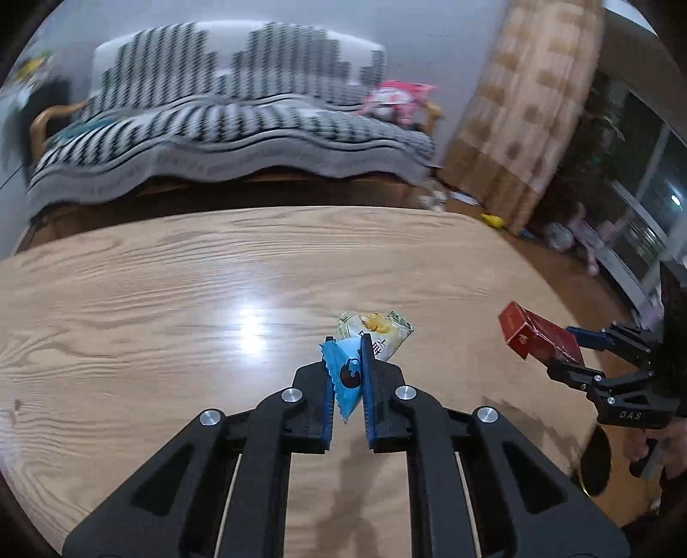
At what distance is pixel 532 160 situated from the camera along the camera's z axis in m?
1.42

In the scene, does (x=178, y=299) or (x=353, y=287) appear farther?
(x=353, y=287)

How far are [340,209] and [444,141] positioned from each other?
198.6cm

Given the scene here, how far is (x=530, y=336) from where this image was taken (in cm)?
15.8

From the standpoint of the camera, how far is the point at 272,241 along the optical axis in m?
0.34

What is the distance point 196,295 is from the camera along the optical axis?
0.25 meters

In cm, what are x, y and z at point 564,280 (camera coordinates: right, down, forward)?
(169.2, 1.1, 150.5)

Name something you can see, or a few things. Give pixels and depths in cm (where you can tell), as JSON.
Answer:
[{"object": "pale yellow-printed wrapper", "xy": [377, 333]}, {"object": "blue snack wrapper", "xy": [345, 379], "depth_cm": 10.3}, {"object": "wooden table", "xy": [129, 301], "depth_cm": 21.4}]

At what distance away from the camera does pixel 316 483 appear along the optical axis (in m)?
0.15

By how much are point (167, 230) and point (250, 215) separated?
12.7 centimetres

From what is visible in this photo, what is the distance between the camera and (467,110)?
168.8 centimetres

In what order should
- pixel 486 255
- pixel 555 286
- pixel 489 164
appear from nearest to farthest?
1. pixel 486 255
2. pixel 555 286
3. pixel 489 164

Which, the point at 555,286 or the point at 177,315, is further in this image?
the point at 555,286

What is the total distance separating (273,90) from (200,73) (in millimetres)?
374

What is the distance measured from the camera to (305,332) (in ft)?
0.82

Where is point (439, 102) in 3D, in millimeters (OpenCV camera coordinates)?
(732, -1358, 1612)

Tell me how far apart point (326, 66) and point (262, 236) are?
1235 mm

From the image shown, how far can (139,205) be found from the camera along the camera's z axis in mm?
628
